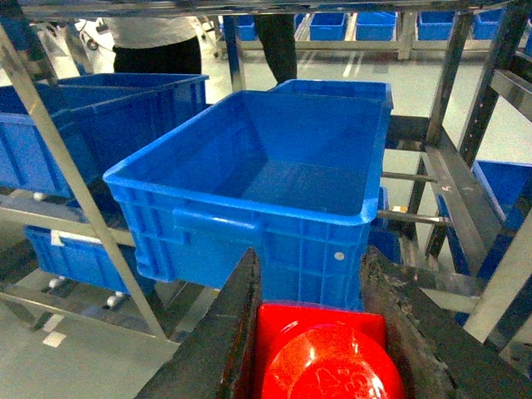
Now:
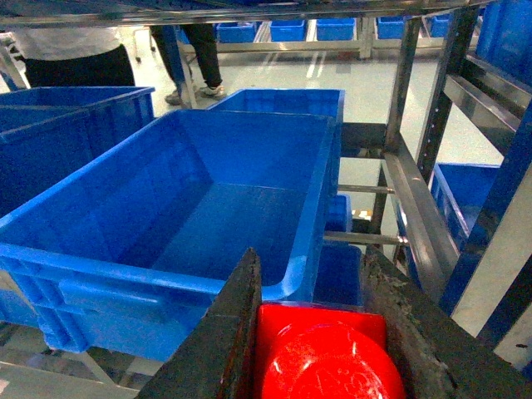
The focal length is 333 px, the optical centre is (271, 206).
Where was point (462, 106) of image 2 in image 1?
[510, 97]
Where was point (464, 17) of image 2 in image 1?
[516, 12]
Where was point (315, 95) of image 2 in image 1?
[360, 87]
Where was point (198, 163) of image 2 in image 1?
[254, 141]
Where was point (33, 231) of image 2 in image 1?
[138, 176]
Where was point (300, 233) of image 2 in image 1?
[368, 185]
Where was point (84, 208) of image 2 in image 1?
[171, 165]
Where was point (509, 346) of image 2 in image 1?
out of view
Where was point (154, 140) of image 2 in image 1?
[222, 115]
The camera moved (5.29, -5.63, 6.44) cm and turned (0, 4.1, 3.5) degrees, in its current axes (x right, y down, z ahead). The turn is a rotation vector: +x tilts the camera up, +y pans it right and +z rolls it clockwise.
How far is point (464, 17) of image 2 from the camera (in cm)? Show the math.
Match in image 1: (516, 12)
Lens distortion: small
With the camera's turn undone = (516, 12) rotated by (0, -4.1, -3.5) degrees = (470, 8)
Disparity in y = 8 - 17 = -9 px, too small to triangulate
Depth ≈ 76.4 cm
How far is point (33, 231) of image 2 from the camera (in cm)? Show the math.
Match in image 1: (138, 176)
Lens distortion: small
With the camera's turn undone = (138, 176) rotated by (0, -4.1, -3.5) degrees = (108, 184)
Disparity in x = 108 - 33 = 75 px
Pixels from centre = 108 - 271 = -163 px
Depth = (focal length × move right - pixels from centre × move ahead) / disparity = (333 × 5.29 - (-163) × 6.44) / 75 = (1761.57 - (-1049.72)) / 75 = 2811.29 / 75 = 37.5 cm
